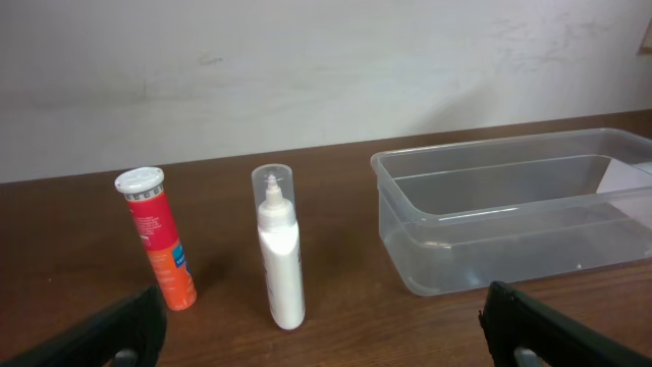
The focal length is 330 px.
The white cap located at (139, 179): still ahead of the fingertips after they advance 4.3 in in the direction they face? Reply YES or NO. YES.
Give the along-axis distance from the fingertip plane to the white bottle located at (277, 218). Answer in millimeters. 133 mm.
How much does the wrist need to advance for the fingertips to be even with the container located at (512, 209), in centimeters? 16.2 cm.
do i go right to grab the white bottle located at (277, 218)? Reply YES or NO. NO.
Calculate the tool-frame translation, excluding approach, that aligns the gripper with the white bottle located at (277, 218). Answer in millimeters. Left 35 mm and down 55 mm.
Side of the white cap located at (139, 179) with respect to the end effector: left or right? Left.
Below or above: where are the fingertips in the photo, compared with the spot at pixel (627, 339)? Above.
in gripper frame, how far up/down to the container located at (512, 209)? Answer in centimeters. Down 6.4 cm.
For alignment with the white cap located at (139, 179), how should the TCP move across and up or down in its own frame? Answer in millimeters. Left 142 mm and down 35 mm.
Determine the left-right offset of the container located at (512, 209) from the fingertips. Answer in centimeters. Right 15.3 cm.
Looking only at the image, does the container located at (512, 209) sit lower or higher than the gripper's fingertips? Higher.
